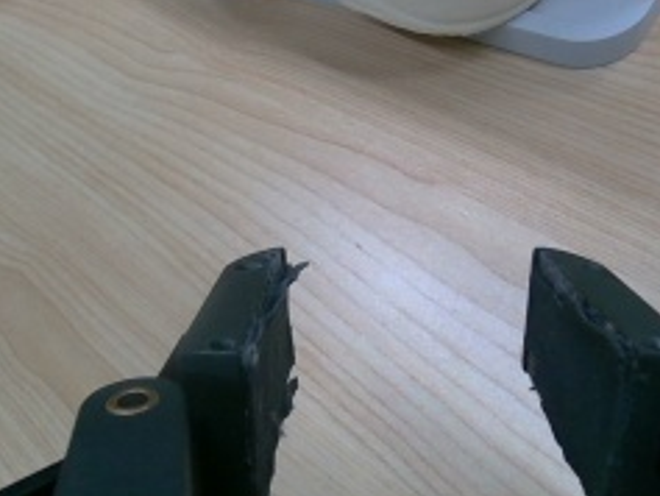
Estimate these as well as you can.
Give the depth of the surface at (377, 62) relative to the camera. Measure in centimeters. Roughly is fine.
Maybe 25 cm.
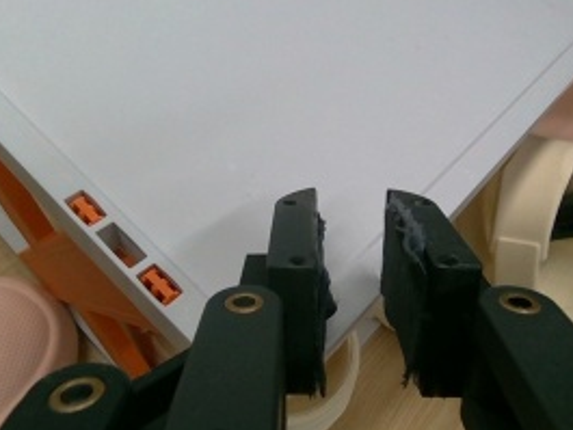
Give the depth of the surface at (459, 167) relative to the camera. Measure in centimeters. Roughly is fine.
Maybe 13 cm.
